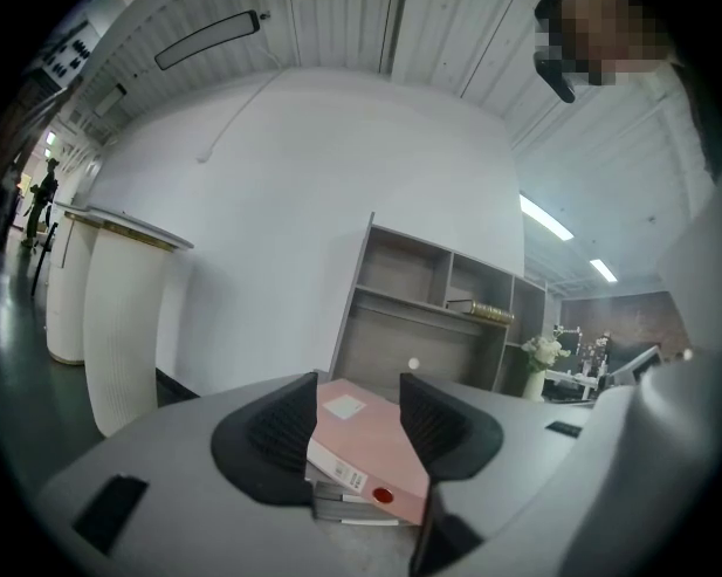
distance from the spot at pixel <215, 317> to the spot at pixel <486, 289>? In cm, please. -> 120.9 centimetres.
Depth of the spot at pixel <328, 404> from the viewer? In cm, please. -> 31.3 centimetres.
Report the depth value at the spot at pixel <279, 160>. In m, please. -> 0.734 metres.
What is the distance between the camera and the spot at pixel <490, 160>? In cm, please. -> 83.5 centimetres.
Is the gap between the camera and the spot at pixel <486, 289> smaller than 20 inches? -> No.
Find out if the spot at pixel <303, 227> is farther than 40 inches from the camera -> No.
